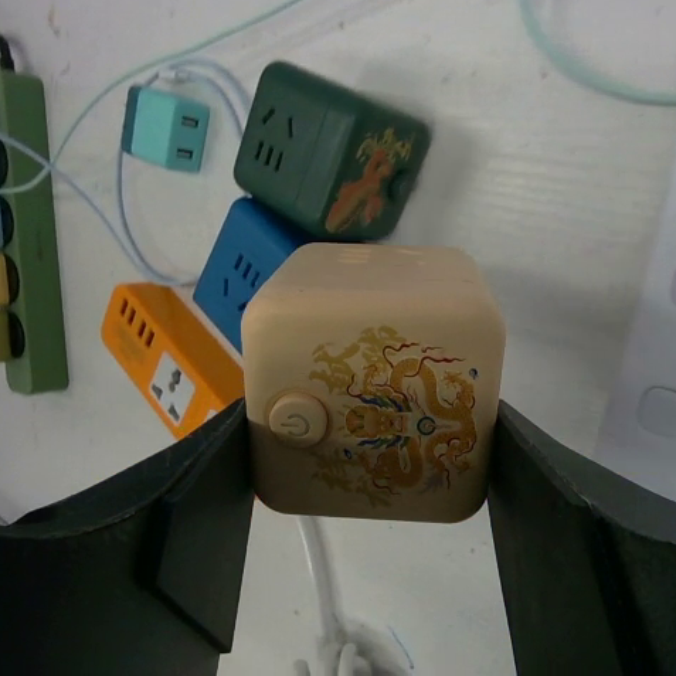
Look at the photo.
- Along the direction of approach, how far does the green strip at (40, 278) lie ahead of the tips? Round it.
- 24 cm.
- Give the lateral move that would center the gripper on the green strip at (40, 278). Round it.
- Left 26 cm.
